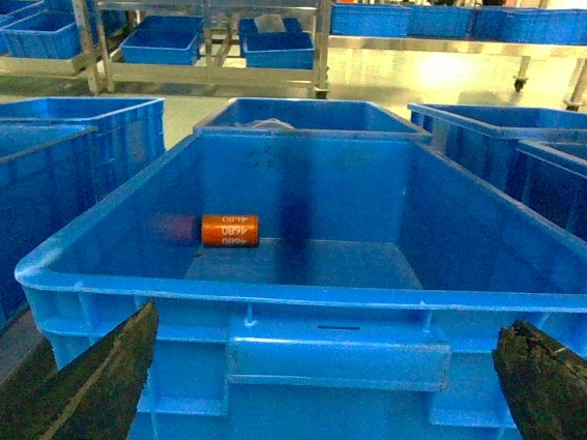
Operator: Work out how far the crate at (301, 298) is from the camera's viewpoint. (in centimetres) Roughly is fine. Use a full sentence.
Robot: The camera sees the crate at (301, 298) at a depth of 18cm.
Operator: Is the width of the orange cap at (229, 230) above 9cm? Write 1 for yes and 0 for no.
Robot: 0
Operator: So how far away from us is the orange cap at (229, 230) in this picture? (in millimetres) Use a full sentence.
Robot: Measured from the camera, the orange cap at (229, 230) is 584mm away.
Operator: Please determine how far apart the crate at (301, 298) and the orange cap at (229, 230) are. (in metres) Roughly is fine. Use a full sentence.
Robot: Measured in 3D, the distance from the crate at (301, 298) to the orange cap at (229, 230) is 0.41m.
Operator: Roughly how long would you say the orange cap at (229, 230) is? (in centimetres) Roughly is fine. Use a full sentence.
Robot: The maximum extent of the orange cap at (229, 230) is roughly 8cm.
